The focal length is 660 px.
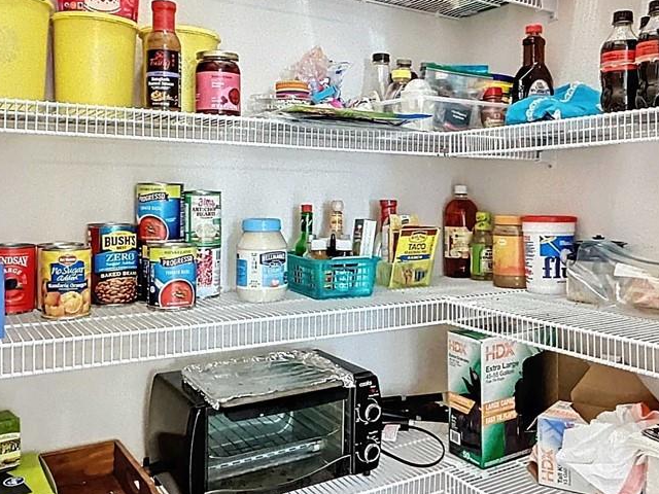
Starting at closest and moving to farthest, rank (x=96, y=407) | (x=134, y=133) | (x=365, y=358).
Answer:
(x=134, y=133), (x=96, y=407), (x=365, y=358)

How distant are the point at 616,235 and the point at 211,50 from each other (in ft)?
2.99

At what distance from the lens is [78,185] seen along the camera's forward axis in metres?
1.30

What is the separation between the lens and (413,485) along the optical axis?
136 cm

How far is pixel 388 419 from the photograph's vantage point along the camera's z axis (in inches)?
63.8

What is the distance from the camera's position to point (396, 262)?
1481 millimetres

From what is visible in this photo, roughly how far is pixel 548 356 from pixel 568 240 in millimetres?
275

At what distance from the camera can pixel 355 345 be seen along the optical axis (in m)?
1.63

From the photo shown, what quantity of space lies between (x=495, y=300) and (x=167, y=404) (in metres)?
0.68

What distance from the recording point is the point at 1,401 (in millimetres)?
1269

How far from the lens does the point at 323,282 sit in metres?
1.37

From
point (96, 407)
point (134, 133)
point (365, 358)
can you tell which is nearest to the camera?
point (134, 133)

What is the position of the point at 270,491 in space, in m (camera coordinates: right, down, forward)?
(-0.10, 0.45, 1.28)

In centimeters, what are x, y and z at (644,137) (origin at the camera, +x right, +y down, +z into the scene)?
(50, -17, 98)

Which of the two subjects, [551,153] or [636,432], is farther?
[551,153]

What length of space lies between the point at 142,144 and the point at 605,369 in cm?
104

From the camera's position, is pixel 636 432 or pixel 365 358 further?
pixel 365 358

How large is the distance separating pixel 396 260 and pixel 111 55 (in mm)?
720

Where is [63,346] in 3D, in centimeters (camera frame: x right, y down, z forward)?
(-37, 14, 101)

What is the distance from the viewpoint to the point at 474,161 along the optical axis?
1.75 m

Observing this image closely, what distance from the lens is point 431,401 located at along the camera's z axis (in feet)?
5.48

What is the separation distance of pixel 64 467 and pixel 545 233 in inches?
40.7
